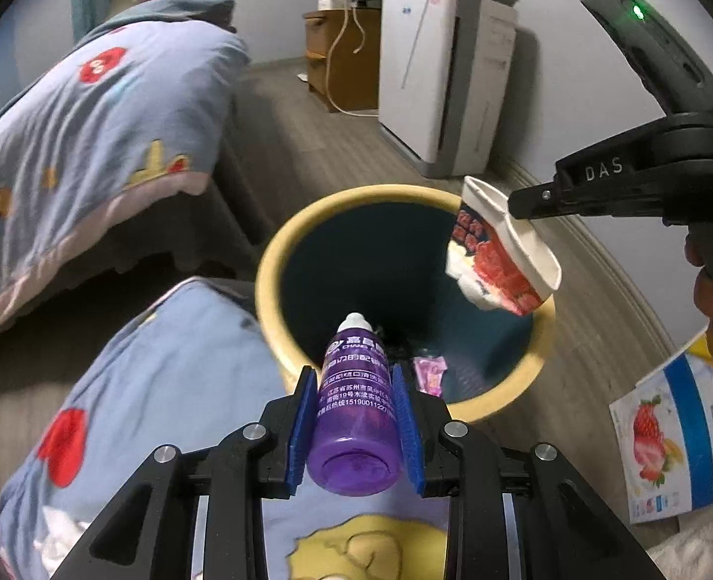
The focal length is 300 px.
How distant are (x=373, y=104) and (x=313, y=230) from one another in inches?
46.64

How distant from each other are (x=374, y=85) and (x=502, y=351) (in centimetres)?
125.2

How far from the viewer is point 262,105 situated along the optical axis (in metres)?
1.311

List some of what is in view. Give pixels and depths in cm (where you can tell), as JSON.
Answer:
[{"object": "blue cartoon cushion", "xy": [160, 392], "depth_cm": 20.3}, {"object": "round bin", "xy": [278, 249], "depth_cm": 26.3}, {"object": "white appliance", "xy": [441, 86], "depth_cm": 61.4}, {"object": "blue cartoon quilt", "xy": [86, 160]}, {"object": "purple bottle", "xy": [355, 417], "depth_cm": 8.8}, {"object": "strawberry-print box", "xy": [672, 437]}]

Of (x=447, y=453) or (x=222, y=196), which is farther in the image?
(x=222, y=196)

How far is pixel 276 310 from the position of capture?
224 mm

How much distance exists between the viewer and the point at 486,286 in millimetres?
198

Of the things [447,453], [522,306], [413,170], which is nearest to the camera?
[447,453]

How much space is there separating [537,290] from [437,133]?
71.3cm

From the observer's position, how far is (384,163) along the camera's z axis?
881 mm

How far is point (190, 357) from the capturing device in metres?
0.223

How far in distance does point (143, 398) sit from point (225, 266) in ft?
1.068

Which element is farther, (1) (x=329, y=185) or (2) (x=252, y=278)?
(1) (x=329, y=185)

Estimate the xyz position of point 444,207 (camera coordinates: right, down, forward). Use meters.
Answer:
(0.097, -0.092, 0.319)

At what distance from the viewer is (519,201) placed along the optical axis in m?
0.161

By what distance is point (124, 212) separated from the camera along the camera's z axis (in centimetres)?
24.7

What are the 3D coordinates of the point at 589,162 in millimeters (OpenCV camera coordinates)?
(87, -48, 81)

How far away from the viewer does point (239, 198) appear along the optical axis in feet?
1.453
